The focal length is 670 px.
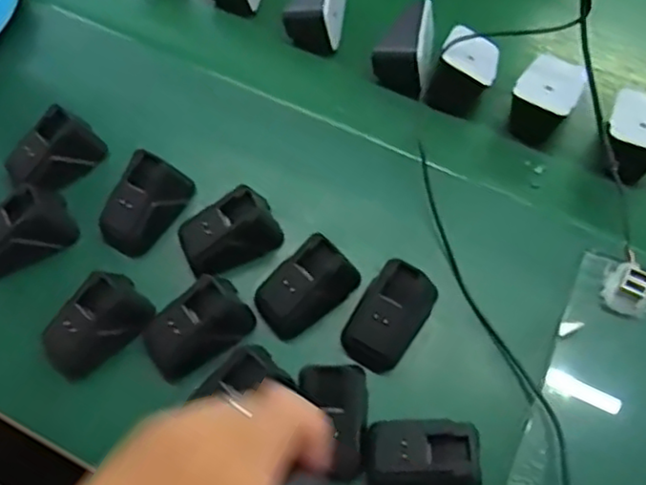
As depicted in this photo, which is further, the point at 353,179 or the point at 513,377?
the point at 353,179

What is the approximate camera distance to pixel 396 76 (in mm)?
526

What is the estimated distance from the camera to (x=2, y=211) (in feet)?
1.511

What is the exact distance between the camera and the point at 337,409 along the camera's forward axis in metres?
0.401

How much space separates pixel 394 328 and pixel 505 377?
83 millimetres

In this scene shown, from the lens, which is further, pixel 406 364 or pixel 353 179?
pixel 353 179

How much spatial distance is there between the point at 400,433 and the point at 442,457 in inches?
1.09

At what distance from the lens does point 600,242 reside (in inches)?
18.47

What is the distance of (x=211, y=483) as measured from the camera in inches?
10.38

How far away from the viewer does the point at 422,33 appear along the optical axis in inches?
20.27

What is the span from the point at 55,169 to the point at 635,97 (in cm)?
43.5

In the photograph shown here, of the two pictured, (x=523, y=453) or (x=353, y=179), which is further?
(x=353, y=179)

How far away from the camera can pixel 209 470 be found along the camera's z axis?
10.45 inches

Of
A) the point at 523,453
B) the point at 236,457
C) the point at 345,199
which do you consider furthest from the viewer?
the point at 345,199

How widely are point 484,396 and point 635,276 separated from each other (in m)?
0.126

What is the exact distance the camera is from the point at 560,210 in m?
0.495

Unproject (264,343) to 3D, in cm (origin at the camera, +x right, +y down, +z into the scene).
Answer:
(-3.9, 6.8, 45.0)

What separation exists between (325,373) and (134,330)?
13.3 cm

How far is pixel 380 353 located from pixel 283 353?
6.6cm

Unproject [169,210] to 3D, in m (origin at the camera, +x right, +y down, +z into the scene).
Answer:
(-0.112, -0.023, 0.485)

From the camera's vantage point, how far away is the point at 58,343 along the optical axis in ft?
1.413

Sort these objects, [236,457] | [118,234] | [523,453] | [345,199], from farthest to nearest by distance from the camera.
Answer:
[345,199] > [118,234] > [523,453] > [236,457]

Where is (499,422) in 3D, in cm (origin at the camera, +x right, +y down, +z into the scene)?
(11.4, 11.6, 42.9)
